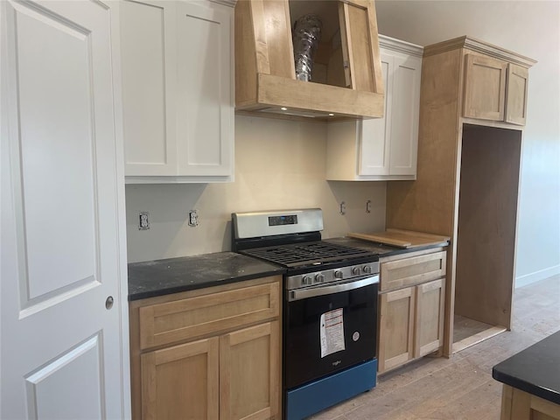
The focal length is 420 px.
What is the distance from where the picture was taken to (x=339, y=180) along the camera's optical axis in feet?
10.0

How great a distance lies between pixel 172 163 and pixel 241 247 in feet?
2.49

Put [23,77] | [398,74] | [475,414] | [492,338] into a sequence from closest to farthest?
1. [23,77]
2. [475,414]
3. [398,74]
4. [492,338]

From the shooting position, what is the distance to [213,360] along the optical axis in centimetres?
199

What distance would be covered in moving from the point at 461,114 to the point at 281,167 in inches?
51.4

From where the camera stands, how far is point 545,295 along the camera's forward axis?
15.4 feet

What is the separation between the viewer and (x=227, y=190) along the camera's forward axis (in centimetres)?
261

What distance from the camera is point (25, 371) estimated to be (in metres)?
1.25

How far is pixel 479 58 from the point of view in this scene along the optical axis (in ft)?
9.64

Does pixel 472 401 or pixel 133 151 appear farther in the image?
pixel 472 401

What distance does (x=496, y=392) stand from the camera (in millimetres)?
2682

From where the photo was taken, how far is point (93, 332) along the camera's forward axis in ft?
5.10

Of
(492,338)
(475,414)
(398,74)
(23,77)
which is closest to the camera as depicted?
(23,77)

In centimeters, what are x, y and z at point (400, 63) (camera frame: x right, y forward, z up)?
(85, 297, 104)

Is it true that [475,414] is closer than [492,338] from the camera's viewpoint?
Yes

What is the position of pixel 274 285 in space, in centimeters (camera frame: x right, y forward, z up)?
(-3, 215, -39)

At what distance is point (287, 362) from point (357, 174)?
4.37 ft

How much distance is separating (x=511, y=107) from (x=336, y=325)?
220cm

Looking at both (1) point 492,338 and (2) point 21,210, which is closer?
(2) point 21,210

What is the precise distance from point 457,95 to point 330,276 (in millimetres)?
1603

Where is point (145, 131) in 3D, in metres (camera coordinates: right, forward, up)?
(-0.63, 1.98, 0.37)

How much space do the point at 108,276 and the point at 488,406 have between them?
2310 millimetres

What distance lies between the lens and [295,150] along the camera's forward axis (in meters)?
2.91
